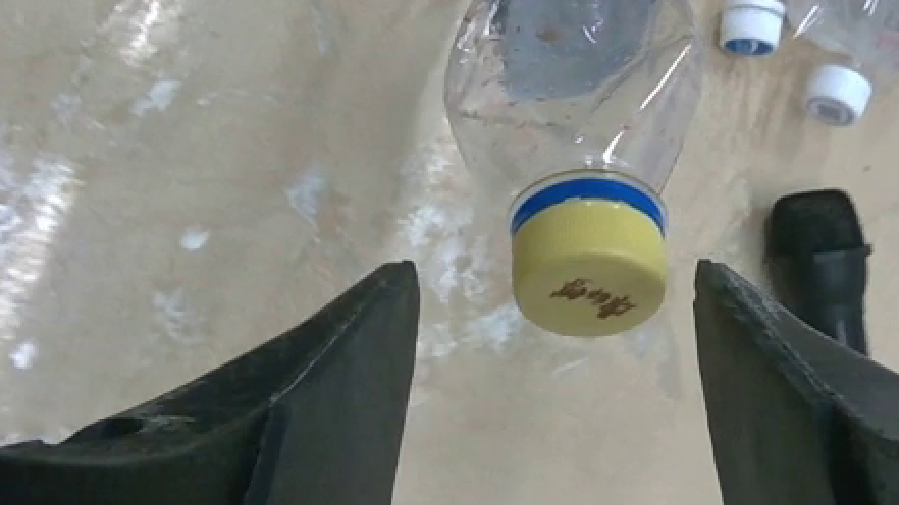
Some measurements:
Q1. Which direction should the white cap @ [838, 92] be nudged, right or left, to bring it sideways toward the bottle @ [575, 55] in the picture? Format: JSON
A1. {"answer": "left"}

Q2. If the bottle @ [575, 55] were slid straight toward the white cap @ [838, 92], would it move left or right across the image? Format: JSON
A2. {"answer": "right"}

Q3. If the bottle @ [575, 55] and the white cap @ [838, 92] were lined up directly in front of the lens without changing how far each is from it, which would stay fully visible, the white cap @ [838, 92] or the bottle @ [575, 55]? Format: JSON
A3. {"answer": "the bottle"}

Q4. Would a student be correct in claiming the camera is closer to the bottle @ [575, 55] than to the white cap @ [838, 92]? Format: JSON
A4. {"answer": "yes"}

